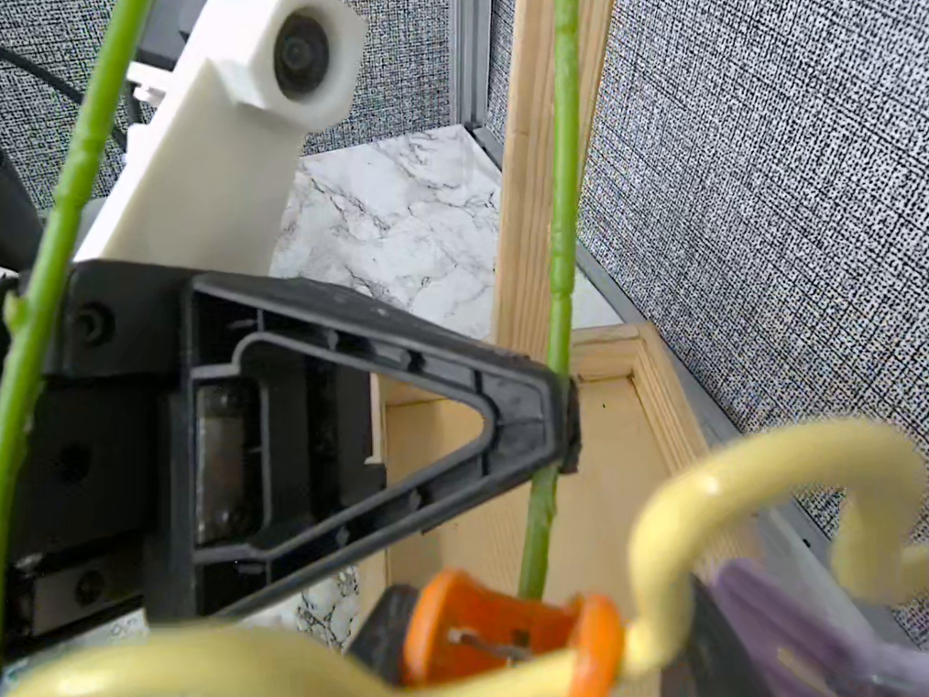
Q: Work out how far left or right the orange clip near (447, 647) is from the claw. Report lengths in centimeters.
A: 1.3 cm to the left
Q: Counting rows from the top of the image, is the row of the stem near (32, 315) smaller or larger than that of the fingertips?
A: smaller
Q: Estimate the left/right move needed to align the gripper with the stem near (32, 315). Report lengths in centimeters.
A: 8.5 cm to the left
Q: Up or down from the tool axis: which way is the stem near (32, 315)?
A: up
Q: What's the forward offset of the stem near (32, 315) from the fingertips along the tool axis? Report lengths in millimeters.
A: 25 mm
